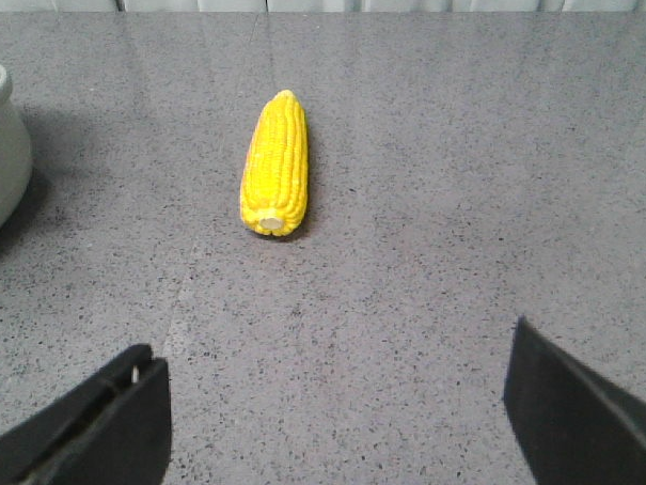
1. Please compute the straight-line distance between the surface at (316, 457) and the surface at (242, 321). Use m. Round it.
Approximately 0.10 m.
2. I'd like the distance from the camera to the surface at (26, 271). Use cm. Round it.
Approximately 39 cm.
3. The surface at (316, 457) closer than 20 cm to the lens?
No.
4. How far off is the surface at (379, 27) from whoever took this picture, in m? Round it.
Approximately 0.67 m.
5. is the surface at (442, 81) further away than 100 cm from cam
No.
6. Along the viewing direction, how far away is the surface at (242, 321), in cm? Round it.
Approximately 36 cm.
